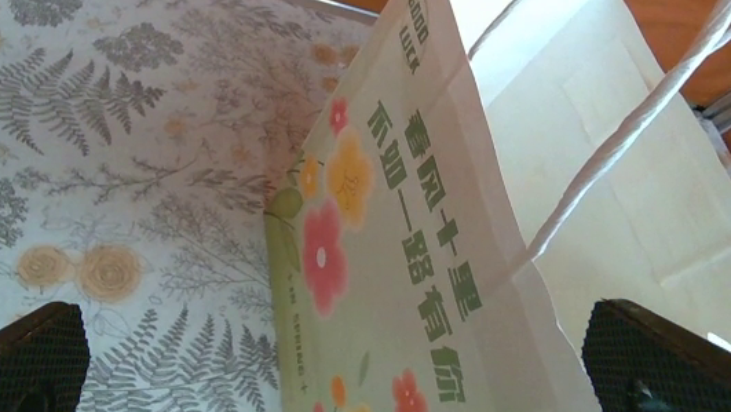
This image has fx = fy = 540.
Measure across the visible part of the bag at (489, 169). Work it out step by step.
True span ≈ 23.6 cm
Endpoints: (292, 169), (723, 169)
Apparent span = 723 - 292 = 431 px
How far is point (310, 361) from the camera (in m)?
0.323
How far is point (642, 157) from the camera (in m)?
0.241
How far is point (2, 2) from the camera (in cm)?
43.9
